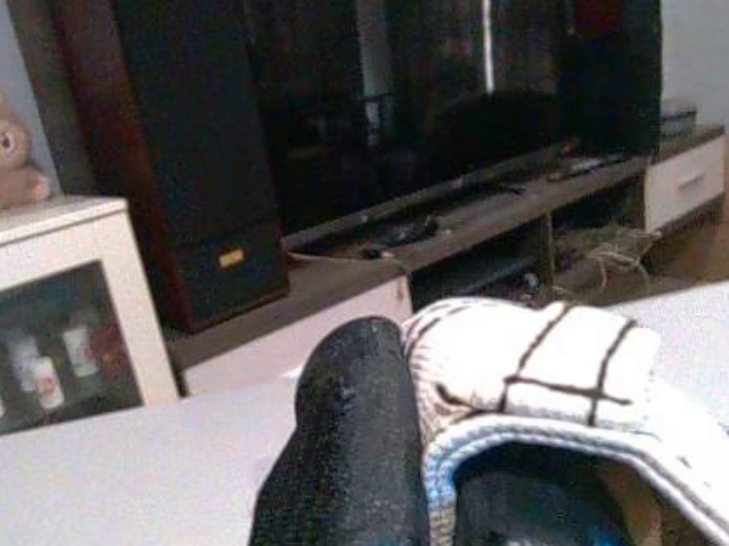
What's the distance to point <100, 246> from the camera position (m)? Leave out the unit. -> 1.150
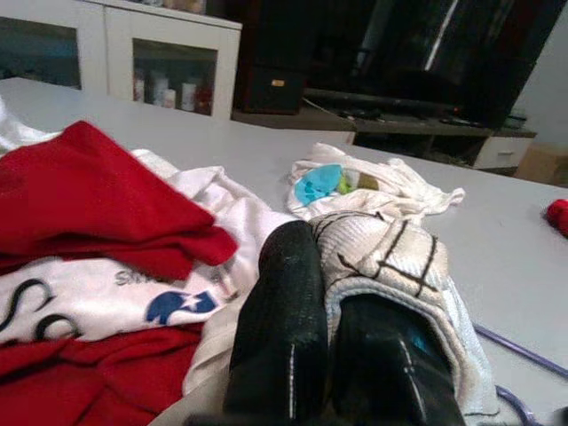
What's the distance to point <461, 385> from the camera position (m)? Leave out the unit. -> 0.066
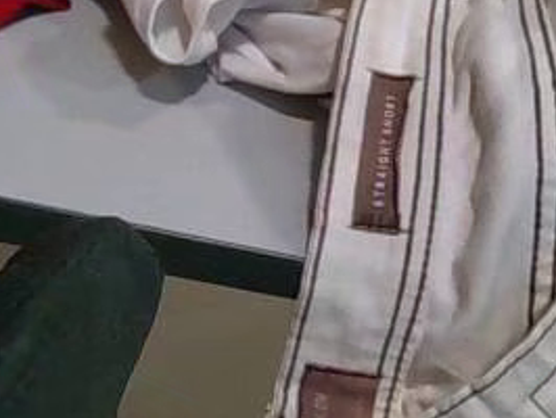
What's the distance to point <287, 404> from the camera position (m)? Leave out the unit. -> 0.263
